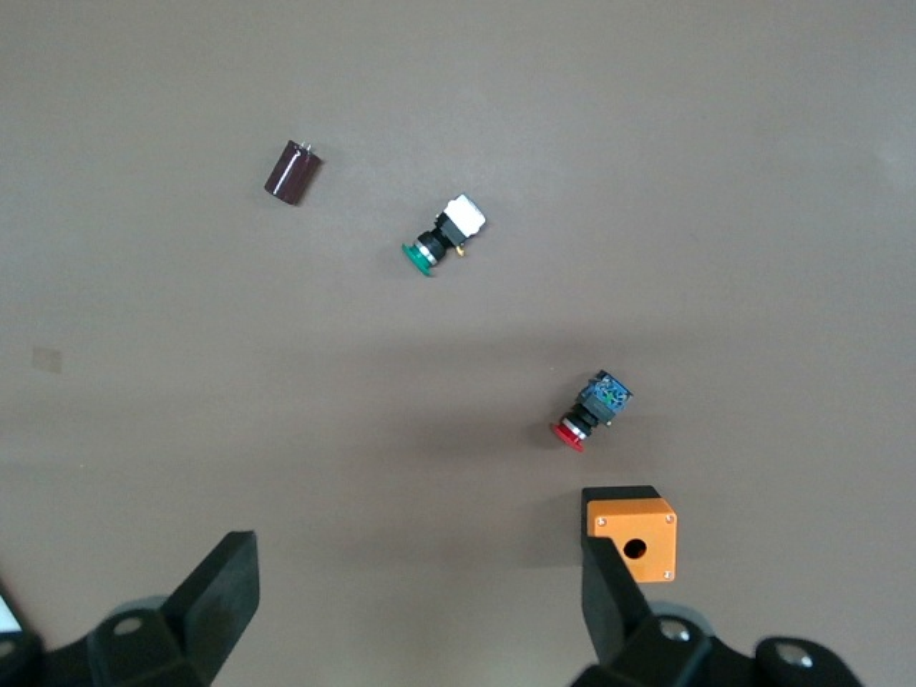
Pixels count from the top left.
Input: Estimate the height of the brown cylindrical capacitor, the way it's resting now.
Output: About 0.025 m
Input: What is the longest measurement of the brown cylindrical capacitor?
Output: About 0.053 m
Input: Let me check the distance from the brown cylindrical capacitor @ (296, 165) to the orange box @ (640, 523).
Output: About 0.461 m
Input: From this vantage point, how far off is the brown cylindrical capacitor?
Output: About 0.499 m
